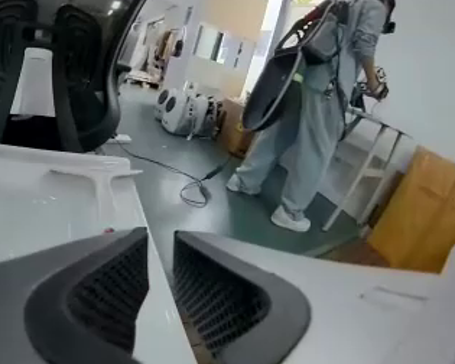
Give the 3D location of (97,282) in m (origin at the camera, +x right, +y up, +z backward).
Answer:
(-0.045, -0.040, -0.071)

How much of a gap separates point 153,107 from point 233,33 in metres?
1.507

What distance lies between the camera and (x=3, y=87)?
0.273 metres

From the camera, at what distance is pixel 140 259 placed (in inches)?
4.01

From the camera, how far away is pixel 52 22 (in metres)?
0.303

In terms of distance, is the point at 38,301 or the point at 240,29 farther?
the point at 240,29

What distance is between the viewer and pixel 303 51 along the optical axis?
2.962ft

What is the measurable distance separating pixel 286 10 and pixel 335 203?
276.3 cm

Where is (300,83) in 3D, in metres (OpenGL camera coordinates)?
(0.366, 0.451, -1.001)

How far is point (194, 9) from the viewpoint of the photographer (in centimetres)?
220.4

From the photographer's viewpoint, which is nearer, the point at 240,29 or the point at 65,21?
the point at 65,21

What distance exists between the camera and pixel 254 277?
0.079 meters

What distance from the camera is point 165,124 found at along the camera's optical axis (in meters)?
2.143

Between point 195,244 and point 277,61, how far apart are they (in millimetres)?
1157

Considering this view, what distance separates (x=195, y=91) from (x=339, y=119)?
74.10 inches

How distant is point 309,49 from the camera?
2.905ft

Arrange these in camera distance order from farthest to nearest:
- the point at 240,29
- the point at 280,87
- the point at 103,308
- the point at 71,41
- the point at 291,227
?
the point at 240,29 > the point at 291,227 > the point at 280,87 > the point at 71,41 > the point at 103,308
